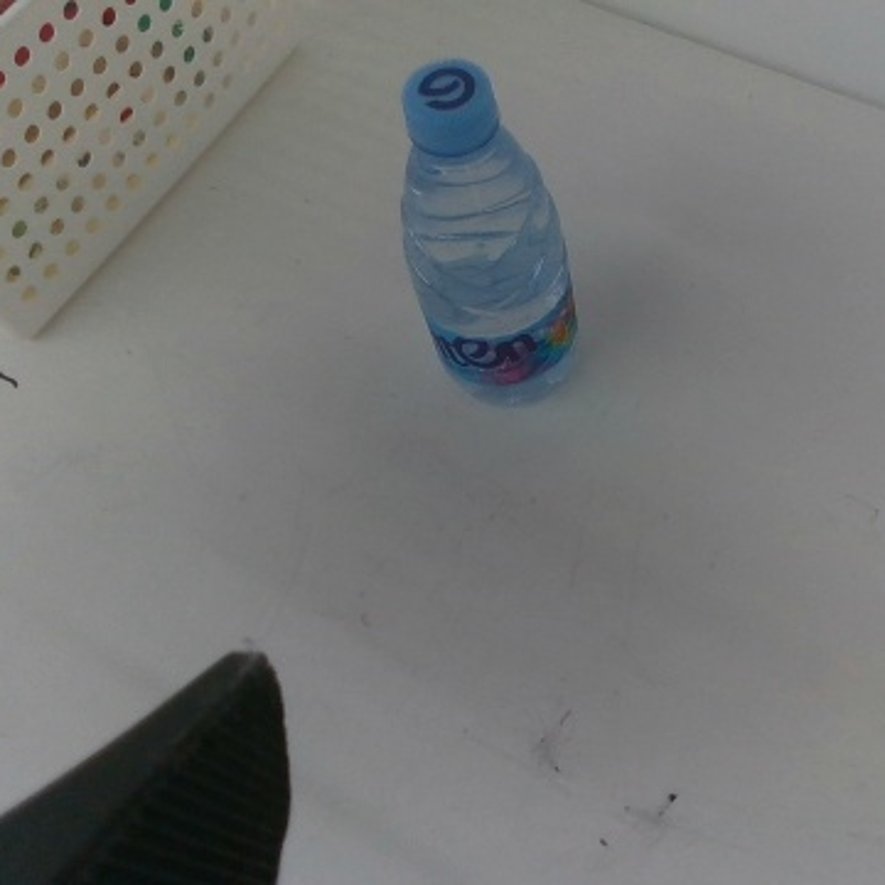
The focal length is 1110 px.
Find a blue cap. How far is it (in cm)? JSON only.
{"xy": [448, 94], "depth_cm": 38.2}
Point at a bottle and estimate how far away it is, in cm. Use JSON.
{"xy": [480, 222], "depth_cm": 41.7}
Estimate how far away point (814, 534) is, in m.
0.470
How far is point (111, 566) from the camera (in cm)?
48.3
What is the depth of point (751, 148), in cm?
58.0
